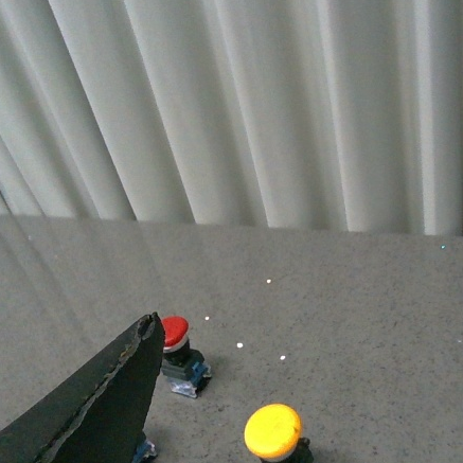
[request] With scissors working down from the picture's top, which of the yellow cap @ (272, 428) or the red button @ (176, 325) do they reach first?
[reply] the red button
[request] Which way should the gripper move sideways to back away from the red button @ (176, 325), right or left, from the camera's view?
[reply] right
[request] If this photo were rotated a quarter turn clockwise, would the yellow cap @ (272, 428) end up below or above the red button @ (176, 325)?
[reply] below
